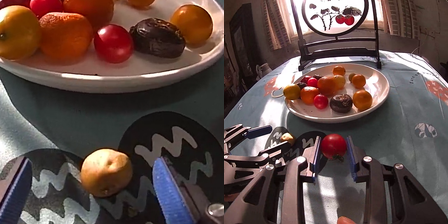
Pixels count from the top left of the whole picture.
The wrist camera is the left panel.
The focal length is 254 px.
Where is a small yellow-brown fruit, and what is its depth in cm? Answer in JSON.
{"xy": [106, 173], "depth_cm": 12.6}
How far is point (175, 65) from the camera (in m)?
0.202
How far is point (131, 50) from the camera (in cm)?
19.1
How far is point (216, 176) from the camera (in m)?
0.146
